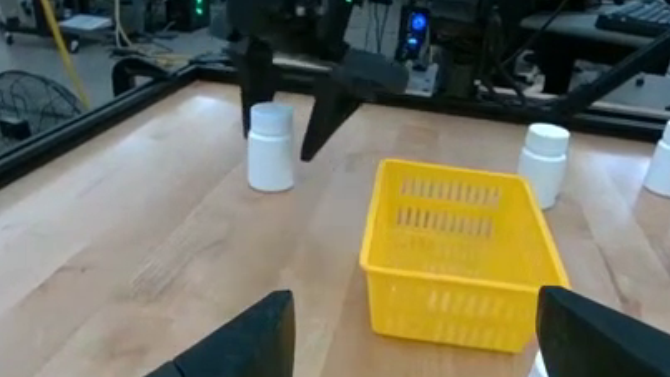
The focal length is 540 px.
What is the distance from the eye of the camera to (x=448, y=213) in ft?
1.387

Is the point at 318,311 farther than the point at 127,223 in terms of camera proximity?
No

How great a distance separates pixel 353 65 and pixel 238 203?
154 millimetres

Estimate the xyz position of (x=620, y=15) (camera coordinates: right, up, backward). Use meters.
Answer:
(0.586, 0.354, -1.078)

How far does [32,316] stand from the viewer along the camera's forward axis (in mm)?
323

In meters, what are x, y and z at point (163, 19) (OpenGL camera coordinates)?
(-1.584, 1.573, -5.136)

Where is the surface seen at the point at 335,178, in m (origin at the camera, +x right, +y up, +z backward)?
(0.001, 0.009, -0.524)

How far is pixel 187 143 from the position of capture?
1.892 ft

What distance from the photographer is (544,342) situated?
99 mm

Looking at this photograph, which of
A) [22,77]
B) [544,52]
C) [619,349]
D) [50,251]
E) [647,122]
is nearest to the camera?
[619,349]

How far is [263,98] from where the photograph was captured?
490mm

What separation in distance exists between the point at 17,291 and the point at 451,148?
0.449 metres

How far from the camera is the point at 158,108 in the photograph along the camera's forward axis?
674 millimetres

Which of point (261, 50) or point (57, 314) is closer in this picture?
point (57, 314)

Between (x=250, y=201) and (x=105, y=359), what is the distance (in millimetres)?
200

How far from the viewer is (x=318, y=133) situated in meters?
0.445

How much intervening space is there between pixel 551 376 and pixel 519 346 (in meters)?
0.233

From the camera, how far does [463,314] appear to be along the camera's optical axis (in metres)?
0.304

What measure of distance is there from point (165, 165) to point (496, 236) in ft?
1.033

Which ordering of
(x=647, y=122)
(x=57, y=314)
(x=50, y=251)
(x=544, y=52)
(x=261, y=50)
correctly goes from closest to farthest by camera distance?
(x=57, y=314)
(x=50, y=251)
(x=261, y=50)
(x=647, y=122)
(x=544, y=52)

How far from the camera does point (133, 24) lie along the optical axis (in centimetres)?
477.2

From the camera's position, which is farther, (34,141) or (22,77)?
(22,77)

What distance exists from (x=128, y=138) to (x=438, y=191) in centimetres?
34.3
